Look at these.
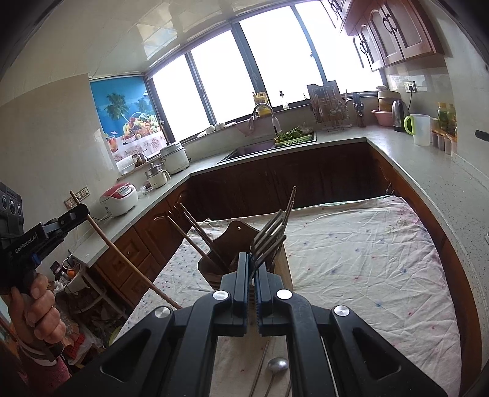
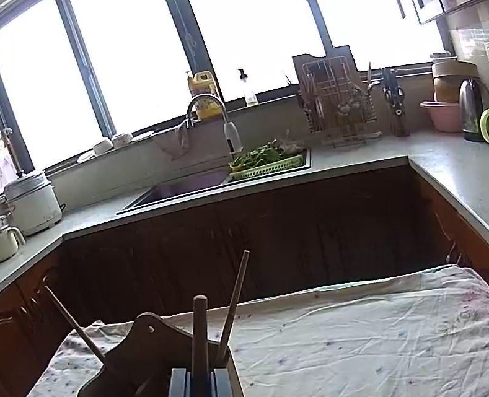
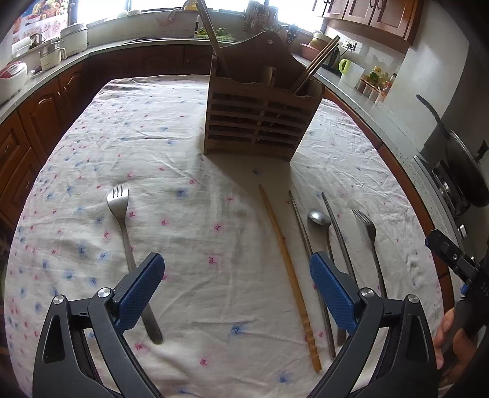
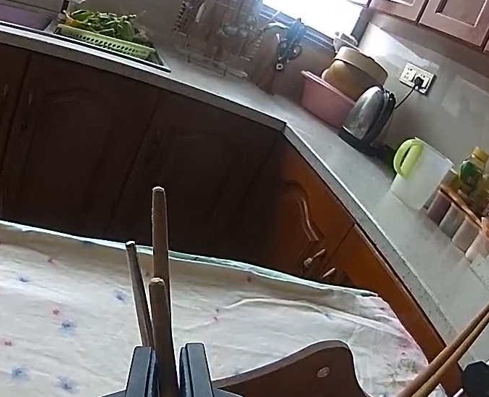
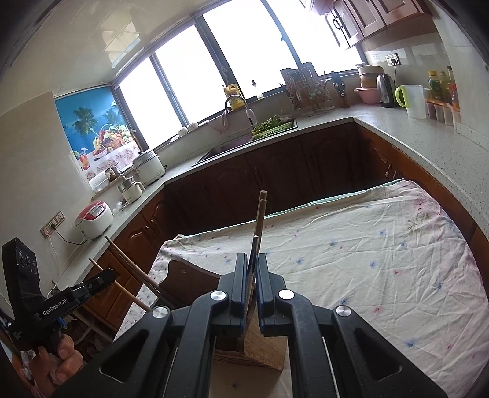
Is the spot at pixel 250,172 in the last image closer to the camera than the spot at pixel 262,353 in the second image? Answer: no
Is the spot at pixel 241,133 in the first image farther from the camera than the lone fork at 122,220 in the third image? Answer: yes
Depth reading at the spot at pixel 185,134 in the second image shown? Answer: 74.1 inches
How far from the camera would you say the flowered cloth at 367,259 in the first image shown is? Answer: 14.0 inches
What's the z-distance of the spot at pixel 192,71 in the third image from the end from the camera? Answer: 39.8 inches
